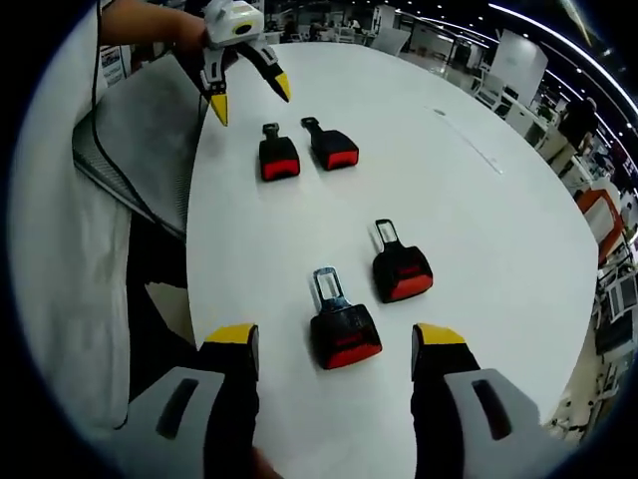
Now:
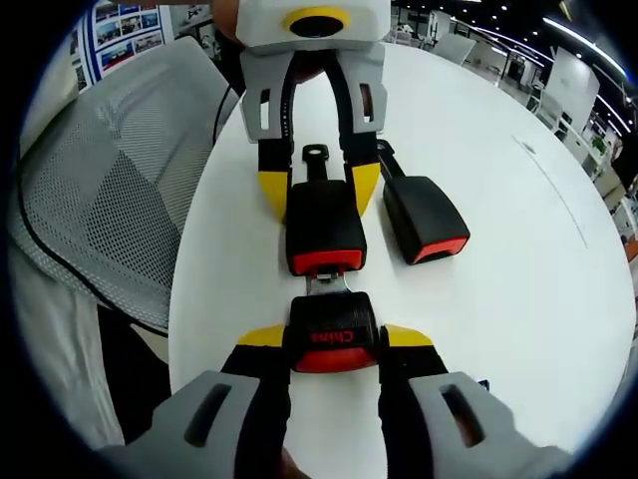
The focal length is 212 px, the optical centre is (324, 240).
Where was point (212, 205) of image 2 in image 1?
[203, 166]
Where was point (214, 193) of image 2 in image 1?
[203, 160]
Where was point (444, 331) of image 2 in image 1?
[349, 205]
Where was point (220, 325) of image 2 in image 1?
[217, 218]
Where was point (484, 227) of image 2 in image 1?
[379, 157]
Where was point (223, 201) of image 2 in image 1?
[210, 163]
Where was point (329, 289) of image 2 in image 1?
[277, 185]
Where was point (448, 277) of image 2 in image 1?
[349, 181]
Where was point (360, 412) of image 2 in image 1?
[303, 247]
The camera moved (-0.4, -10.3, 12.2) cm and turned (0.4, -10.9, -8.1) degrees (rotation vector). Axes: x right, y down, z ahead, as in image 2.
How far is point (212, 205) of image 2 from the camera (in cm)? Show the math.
In image 1: (203, 166)
Lens distortion: too large to triangulate
Depth ≈ 19.3 cm
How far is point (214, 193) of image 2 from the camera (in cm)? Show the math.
In image 1: (203, 160)
Lens distortion: too large to triangulate
Depth ≈ 20.1 cm
